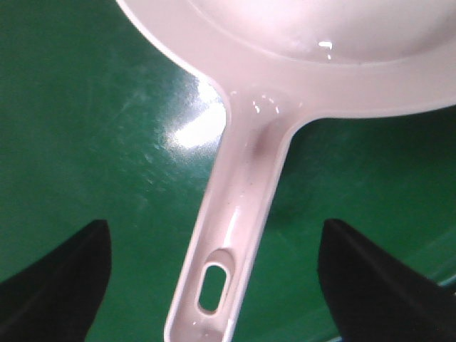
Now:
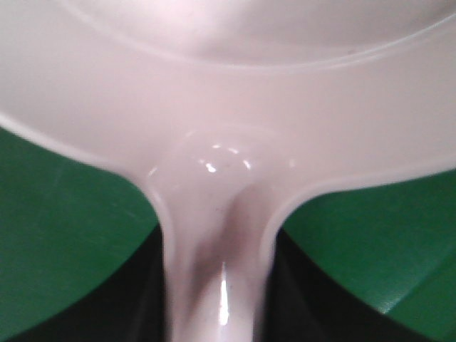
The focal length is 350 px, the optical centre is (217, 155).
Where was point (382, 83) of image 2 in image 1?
[360, 78]
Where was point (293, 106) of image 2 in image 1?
[301, 79]
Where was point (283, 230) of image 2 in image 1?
on the gripper
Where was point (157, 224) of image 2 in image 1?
on the gripper
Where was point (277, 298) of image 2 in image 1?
on the gripper
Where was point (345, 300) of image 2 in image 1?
on the gripper
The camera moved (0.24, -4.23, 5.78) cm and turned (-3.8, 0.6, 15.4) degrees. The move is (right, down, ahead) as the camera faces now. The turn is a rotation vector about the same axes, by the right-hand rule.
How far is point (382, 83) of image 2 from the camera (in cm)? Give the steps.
Match in image 1: (360, 78)
Lens distortion: small
Corrected for the turn = (360, 78) rotated by (3.8, -0.6, -15.4) degrees = (330, 18)
Shift in y = 18 - 83 = -65 px
Pixels from centre = 18 - 155 = -137 px
Depth = (focal length * move down - pixels from centre * move ahead) / shift = (350 * (-4.23) - (-137) * 5.78) / (-65) = (-1480.5 - (-791.86)) / (-65) = -688.64 / (-65) = 10.6 cm
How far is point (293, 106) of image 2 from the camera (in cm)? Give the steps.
Match in image 1: (301, 79)
Lens distortion: small
Corrected for the turn = (301, 79) rotated by (3.8, -0.6, -15.4) degrees = (272, 35)
Shift in y = 35 - 106 = -71 px
Pixels from centre = 35 - 155 = -120 px
Depth = (focal length * move down - pixels from centre * move ahead) / shift = (350 * (-4.23) - (-120) * 5.78) / (-71) = (-1480.5 - (-693.6)) / (-71) = -786.9 / (-71) = 11.1 cm
